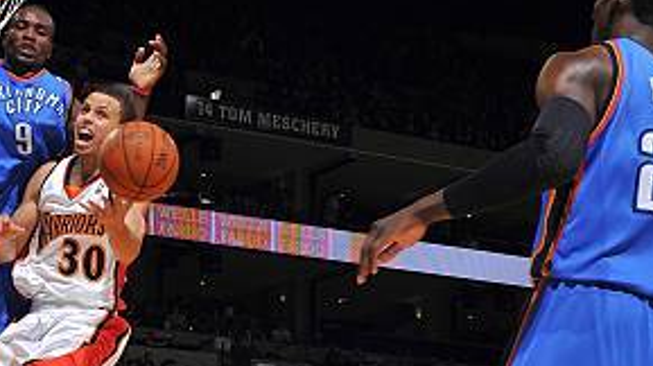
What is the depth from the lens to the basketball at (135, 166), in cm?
540.6
